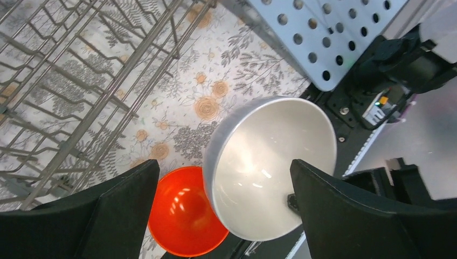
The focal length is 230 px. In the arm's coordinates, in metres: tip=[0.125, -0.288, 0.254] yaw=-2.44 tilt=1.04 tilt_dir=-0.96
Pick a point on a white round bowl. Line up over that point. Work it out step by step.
White round bowl: pixel (276, 130)
Going straight down, the gripper lands at: (225, 161)
Error right in the image ≈ 0.054 m
Error up in the image ≈ 0.030 m
Image right, in the arm's axes = (cos(yaw), sin(yaw)) = (cos(-2.44), sin(-2.44)) = (-0.764, -0.645)
Image up, in the arm's axes = (-sin(yaw), cos(yaw)) = (0.645, -0.764)
Move = error right × image right + error up × image up = 0.054 × (-0.764, -0.645) + 0.030 × (0.645, -0.764) = (-0.022, -0.058) m
Target = tip + move = (0.125, -0.288) + (-0.022, -0.058) = (0.103, -0.346) m
Length of the move = √((-0.022)² + (-0.058)²) = 0.062 m
Already lined up (within 0.02 m)? 0.062 ≥ 0.02, so no
